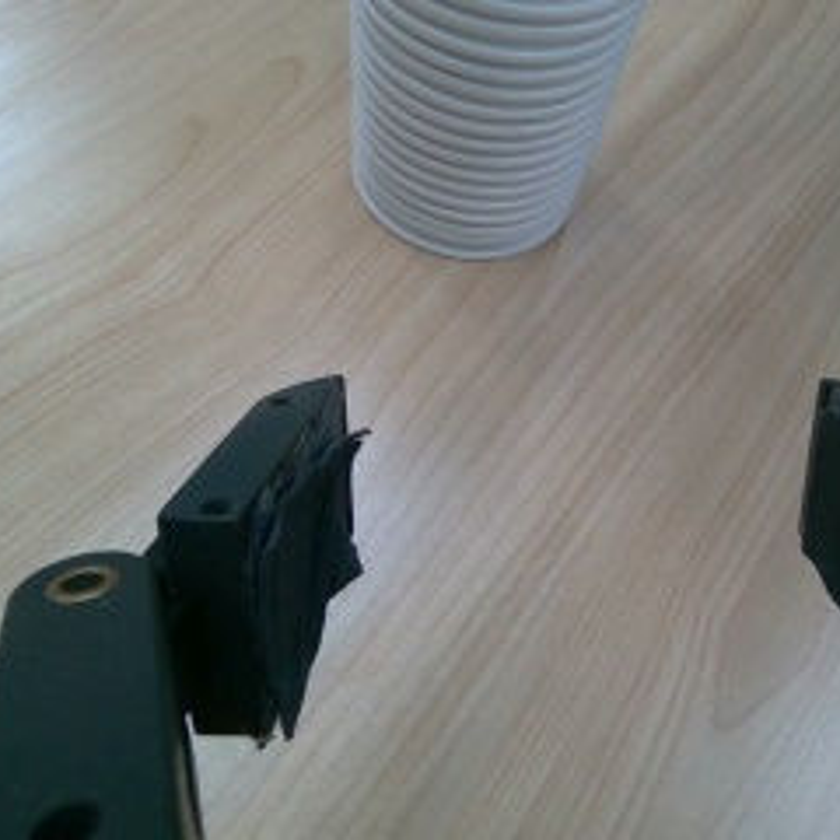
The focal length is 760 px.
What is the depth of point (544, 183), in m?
0.214
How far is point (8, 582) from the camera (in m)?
0.168
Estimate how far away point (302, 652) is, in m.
0.086
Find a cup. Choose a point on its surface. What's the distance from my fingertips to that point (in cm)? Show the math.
Where the fingertips would meet: at (568, 471), depth ≈ 11.4 cm
Cup: at (481, 75), depth ≈ 18.1 cm
Forward = object depth - fingertip depth = 18.1 - 11.4 = 6.7 cm
Right of the fingertips ≈ -1.5 cm
Down from the fingertips ≈ -9.0 cm
Distance = √(forward² + right² + down²) = √(6.7² + (-1.5)² + (-9.0)²) = 11.3 cm
